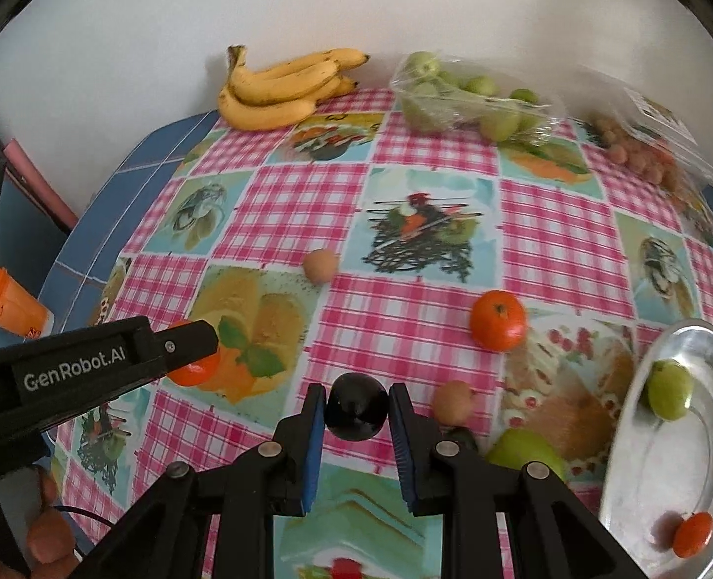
distance from pixel (x=503, y=329) to pixel (x=382, y=206) (cm):
14.9
depth of pixel (x=382, y=206) (cm):
25.6
pixel (x=185, y=405)–pixel (x=552, y=454) distance (cm):
25.0
